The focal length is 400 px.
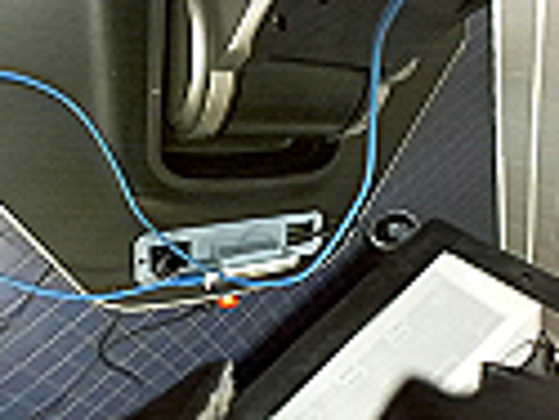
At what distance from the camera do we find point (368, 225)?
3.500 ft

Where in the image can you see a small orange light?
(230,301)

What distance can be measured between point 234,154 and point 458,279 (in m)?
0.618

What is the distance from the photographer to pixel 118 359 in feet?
2.629

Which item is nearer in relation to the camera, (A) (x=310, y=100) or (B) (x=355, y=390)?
(A) (x=310, y=100)

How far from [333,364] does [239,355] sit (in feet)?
0.911

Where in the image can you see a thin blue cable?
(60, 96)

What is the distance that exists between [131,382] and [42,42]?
2.482ft

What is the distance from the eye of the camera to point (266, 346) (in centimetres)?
103.2

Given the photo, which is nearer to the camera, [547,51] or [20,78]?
[20,78]

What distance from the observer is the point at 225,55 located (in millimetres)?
253

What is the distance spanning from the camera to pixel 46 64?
28.5 cm

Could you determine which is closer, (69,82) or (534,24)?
(69,82)

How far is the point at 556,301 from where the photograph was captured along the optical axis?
0.720 m

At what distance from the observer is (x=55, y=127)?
296 mm

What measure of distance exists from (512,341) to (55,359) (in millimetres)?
833

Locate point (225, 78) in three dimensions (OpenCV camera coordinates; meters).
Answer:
(-0.035, -0.086, 0.263)

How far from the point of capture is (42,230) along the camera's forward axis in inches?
12.16

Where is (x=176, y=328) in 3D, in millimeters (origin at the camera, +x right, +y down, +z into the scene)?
(-223, 257, 858)
